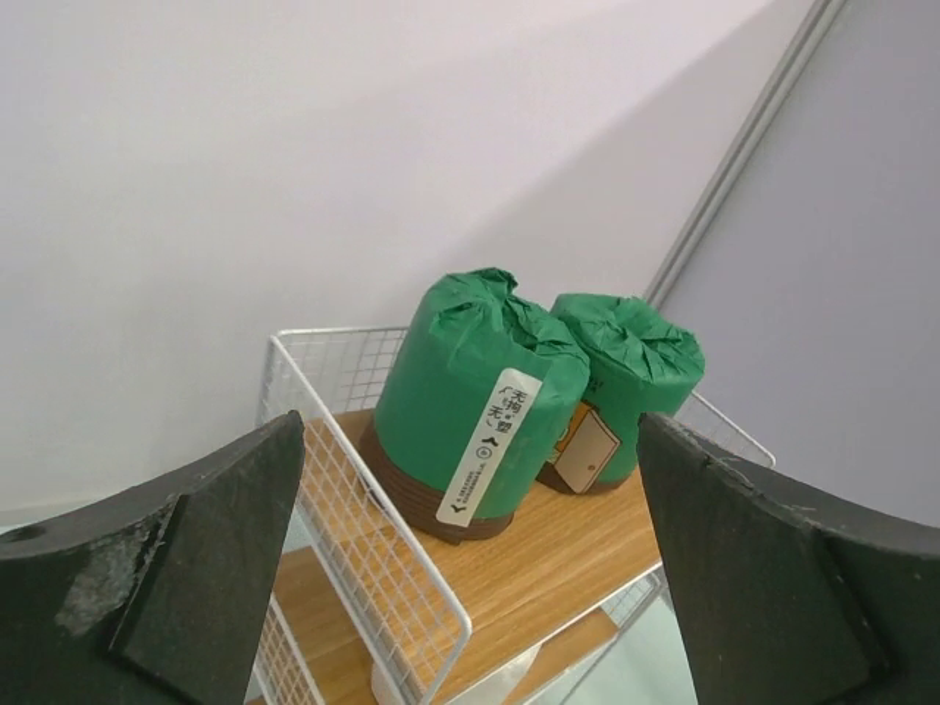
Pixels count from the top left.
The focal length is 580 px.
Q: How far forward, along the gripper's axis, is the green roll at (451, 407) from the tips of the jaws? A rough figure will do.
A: Roughly 8 centimetres.
